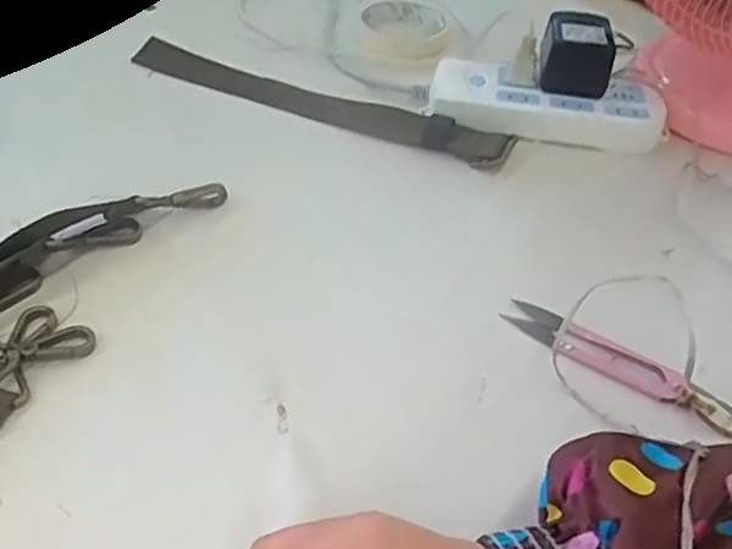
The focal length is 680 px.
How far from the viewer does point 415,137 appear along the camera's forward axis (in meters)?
0.532

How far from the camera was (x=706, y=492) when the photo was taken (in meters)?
0.248

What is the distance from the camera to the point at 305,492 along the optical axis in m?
0.316

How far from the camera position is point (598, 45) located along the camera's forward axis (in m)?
0.513

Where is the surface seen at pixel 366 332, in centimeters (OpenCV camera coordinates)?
(0.0, 3.5, 41.7)

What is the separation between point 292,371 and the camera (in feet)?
1.242

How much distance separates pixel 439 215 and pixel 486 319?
10.4 centimetres

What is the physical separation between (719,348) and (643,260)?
0.084 m

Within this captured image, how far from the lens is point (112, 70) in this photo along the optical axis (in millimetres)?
578

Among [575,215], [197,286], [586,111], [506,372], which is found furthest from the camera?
[586,111]

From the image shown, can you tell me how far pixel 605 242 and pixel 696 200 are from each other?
0.249 feet

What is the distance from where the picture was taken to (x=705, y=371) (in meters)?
0.387

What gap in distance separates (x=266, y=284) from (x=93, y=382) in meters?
0.121

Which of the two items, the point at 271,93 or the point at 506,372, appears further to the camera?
the point at 271,93

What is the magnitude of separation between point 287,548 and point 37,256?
0.242 m

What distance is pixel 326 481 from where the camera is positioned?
320 millimetres

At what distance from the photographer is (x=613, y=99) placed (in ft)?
1.826

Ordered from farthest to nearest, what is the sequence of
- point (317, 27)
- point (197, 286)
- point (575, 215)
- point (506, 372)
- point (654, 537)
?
point (317, 27)
point (575, 215)
point (197, 286)
point (506, 372)
point (654, 537)

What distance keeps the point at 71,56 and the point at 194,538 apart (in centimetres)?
45.1

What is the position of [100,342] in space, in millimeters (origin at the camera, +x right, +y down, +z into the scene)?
(-146, 37, 377)

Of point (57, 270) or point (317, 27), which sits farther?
point (317, 27)

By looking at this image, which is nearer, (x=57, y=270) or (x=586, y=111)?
(x=57, y=270)

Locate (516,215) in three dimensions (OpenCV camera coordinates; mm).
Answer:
(108, -42, 489)
